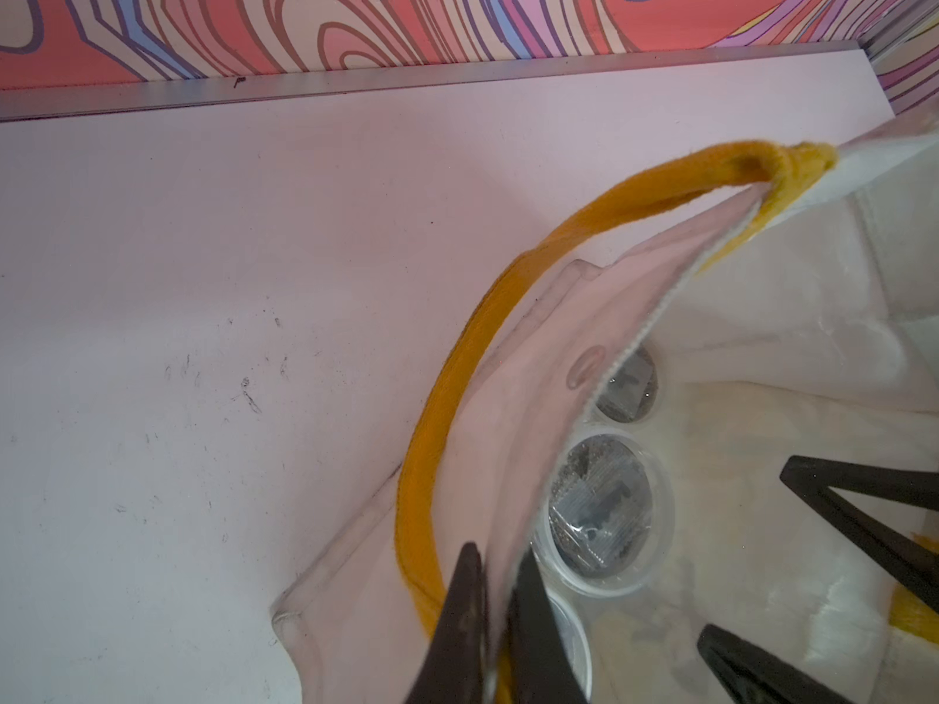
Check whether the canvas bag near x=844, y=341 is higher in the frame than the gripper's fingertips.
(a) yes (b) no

(a) yes

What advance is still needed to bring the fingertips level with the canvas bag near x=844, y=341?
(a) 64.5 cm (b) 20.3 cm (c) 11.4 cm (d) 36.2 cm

(c) 11.4 cm

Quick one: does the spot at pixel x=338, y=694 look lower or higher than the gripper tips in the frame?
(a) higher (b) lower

(b) lower

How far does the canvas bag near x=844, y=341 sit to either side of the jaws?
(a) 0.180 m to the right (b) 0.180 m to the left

(a) 0.180 m to the right

